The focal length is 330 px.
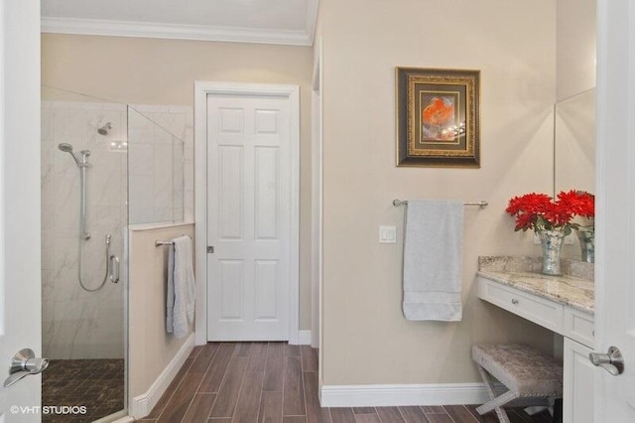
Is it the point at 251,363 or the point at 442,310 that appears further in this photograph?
the point at 251,363

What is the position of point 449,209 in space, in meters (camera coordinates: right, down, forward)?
(0.84, -0.02, 2.11)

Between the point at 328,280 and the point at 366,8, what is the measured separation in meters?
1.78

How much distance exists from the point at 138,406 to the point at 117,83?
2690mm

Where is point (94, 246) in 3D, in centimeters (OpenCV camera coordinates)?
(-156, 25, 232)

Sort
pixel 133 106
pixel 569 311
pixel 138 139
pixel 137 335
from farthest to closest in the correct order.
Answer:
pixel 133 106, pixel 138 139, pixel 137 335, pixel 569 311

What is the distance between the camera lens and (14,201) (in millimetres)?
716

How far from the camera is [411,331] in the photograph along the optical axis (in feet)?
7.18

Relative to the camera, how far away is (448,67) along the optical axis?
2.21m

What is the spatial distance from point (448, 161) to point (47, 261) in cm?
276

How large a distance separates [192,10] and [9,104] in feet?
8.70

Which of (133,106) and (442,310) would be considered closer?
(442,310)

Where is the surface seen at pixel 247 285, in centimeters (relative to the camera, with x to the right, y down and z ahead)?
(-68, 71, 321)

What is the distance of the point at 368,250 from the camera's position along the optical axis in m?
2.17

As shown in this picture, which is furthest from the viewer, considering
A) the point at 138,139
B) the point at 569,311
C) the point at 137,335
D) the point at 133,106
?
the point at 133,106

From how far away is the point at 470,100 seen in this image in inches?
86.5

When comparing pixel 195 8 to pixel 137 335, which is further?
pixel 195 8

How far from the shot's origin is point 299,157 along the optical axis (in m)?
3.17

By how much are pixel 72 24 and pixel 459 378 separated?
14.0 ft

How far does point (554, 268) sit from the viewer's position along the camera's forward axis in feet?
6.64

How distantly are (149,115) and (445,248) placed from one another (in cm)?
280

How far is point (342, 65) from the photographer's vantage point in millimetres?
2143

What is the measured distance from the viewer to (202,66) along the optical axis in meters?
3.13
